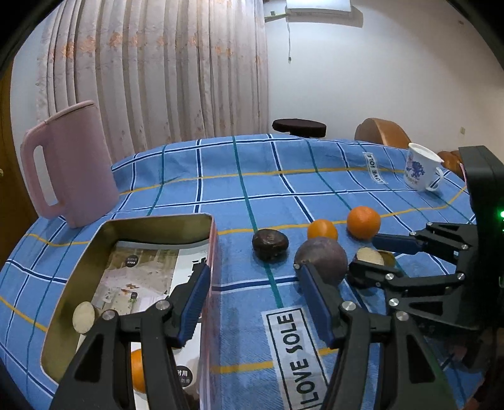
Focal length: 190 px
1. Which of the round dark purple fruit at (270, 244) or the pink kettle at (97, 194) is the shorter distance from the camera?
The round dark purple fruit
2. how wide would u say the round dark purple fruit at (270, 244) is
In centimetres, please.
Roughly 3.8 centimetres
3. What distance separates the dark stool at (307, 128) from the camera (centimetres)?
Roughly 184.7 centimetres
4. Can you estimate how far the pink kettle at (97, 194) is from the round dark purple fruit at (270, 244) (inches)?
Roughly 12.4 inches
